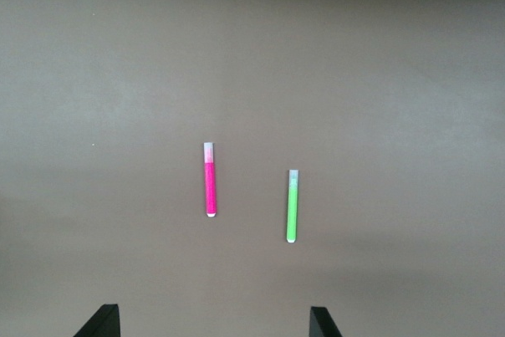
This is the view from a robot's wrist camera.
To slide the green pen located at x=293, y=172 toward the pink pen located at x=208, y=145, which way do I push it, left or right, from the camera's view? Left.
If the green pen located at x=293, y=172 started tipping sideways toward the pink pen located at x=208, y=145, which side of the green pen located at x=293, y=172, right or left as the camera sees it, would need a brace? Left.
